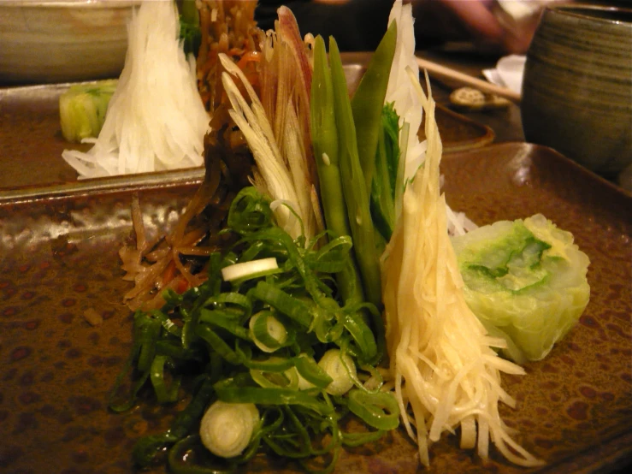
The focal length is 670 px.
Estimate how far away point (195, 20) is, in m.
0.330
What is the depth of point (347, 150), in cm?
17.3
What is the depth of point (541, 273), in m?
0.201
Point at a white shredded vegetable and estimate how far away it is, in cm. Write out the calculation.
Location: (440, 324)
Endpoints: (412, 74), (463, 444)
Size in the image = √((463 − 412)² + (444 − 74)²) = 373 px
Real size ≈ 9.6 cm
Depth = focal length × real size / size in the image = 670 × 9.6 / 373 = 17.2 cm
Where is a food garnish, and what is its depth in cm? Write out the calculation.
Location: (524, 282)
Endpoints: (493, 224), (555, 342)
Size in the image = √((555 − 493)² + (342 − 224)²) = 133 px
Real size ≈ 3.9 cm
Depth = focal length × real size / size in the image = 670 × 3.9 / 133 = 19.6 cm
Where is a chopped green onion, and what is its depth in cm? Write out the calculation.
Location: (228, 428)
Endpoints: (206, 447), (254, 405)
Size in the image = √((254 − 206)² + (447 − 405)²) = 64 px
Real size ≈ 1.5 cm
Depth = focal length × real size / size in the image = 670 × 1.5 / 64 = 15.7 cm
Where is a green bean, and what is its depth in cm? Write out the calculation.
Location: (355, 183)
Endpoints: (332, 37), (375, 304)
Size in the image = √((375 − 332)² + (304 − 37)²) = 270 px
Real size ≈ 7.1 cm
Depth = focal length × real size / size in the image = 670 × 7.1 / 270 = 17.6 cm
